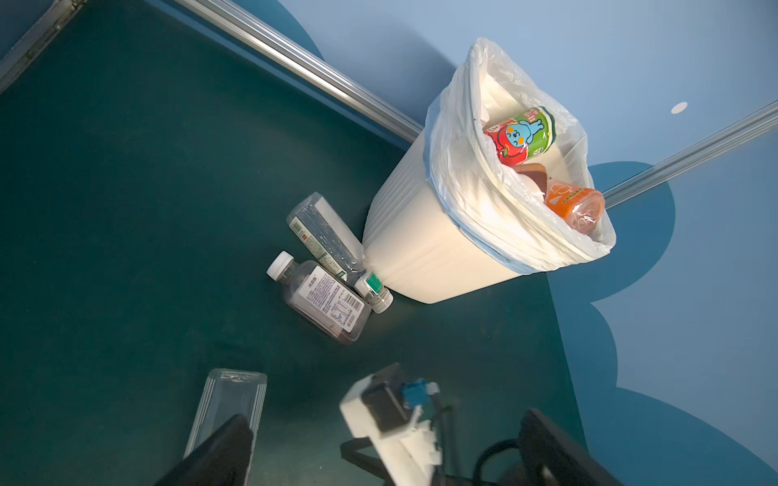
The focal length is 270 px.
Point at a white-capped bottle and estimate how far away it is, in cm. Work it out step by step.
Location: (317, 294)
Edge pixels: (273, 261), (362, 328)
Apparent size = sqrt((362 - 273)^2 + (328 - 261)^2) = 111 px
Physical size: about 15.5 cm
Distance = focal length * physical size / apparent size = 270 * 15.5 / 111 = 37.7 cm
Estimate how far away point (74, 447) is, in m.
0.251
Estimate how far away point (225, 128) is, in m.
0.435
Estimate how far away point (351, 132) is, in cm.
59.2
